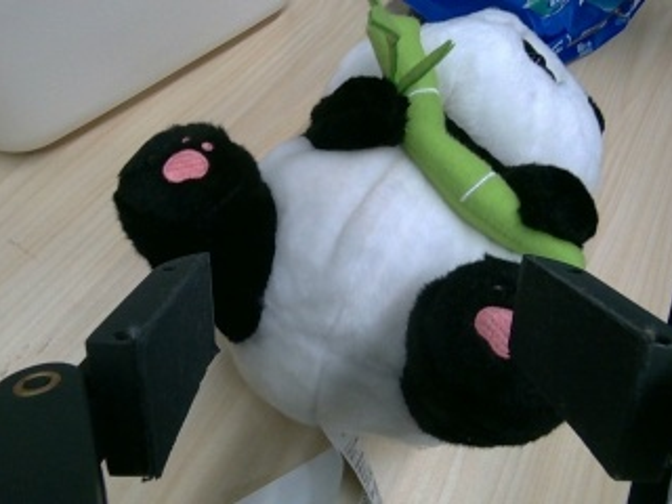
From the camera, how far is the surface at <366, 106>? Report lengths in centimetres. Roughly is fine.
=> ~16 cm
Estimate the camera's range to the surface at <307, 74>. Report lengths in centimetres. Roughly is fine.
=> ~32 cm
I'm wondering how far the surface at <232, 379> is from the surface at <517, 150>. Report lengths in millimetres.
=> ~166 mm
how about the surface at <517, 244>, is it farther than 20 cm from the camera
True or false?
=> false
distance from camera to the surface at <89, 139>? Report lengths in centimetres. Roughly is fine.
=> ~27 cm
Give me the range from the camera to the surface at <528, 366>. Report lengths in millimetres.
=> ~93 mm
